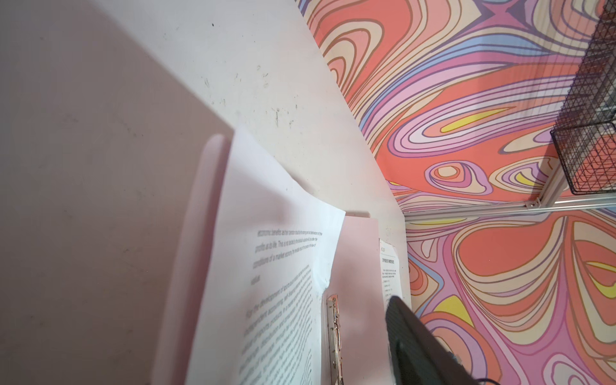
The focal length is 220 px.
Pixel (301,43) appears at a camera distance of 33.1 centimetres.
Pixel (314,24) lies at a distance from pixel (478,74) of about 34.3 centimetres.
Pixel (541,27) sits 36.3 centimetres from the camera.
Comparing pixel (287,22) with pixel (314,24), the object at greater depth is pixel (314,24).
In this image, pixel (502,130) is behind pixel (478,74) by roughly 10.6 centimetres.
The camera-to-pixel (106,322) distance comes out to 10.6 centimetres.
